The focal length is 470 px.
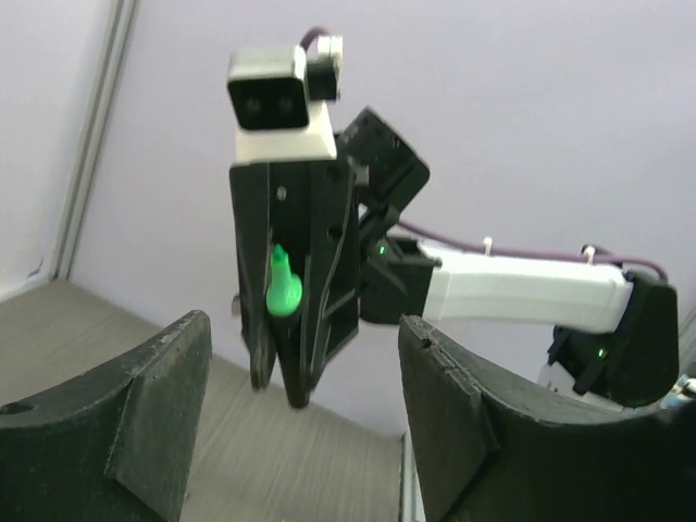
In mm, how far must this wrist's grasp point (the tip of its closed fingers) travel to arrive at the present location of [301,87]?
146

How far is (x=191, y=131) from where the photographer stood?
0.776 m

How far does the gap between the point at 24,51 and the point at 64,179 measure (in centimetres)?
24.4

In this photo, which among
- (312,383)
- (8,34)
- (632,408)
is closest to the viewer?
(312,383)

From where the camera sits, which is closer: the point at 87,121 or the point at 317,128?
the point at 317,128

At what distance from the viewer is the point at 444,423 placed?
9.8 cm

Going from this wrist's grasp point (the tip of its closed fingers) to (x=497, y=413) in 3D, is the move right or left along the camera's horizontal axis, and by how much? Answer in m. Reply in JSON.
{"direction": "right", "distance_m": 0.037}

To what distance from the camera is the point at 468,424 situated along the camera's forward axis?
0.083 meters

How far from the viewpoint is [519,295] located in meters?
0.397

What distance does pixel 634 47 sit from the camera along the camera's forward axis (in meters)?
0.674

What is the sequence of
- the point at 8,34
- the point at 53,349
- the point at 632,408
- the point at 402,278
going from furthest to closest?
the point at 53,349
the point at 8,34
the point at 632,408
the point at 402,278

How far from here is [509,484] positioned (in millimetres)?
67

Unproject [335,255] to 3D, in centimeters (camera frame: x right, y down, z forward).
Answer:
(-0.7, -0.3, 23.7)

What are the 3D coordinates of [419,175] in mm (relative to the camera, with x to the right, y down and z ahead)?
(52, -63, 355)

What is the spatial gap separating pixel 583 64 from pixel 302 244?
2.031ft

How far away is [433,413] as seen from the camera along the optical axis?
0.346 feet

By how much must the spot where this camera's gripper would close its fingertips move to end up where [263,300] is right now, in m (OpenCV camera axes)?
(-0.026, 0.000, 0.074)

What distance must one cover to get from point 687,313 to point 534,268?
52.1 cm

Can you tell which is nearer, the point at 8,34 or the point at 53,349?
the point at 8,34

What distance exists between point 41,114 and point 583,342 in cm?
77.3

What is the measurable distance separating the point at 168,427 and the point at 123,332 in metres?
0.767

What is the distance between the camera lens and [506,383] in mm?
89

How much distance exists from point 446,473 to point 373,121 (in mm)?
285

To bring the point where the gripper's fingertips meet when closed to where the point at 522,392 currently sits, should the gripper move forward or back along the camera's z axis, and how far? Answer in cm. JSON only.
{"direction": "back", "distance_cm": 6.4}

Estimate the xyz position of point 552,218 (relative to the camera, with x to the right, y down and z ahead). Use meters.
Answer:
(0.312, -0.066, 0.745)

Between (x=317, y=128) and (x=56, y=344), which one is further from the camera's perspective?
(x=56, y=344)

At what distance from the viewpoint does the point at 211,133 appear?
2.537ft
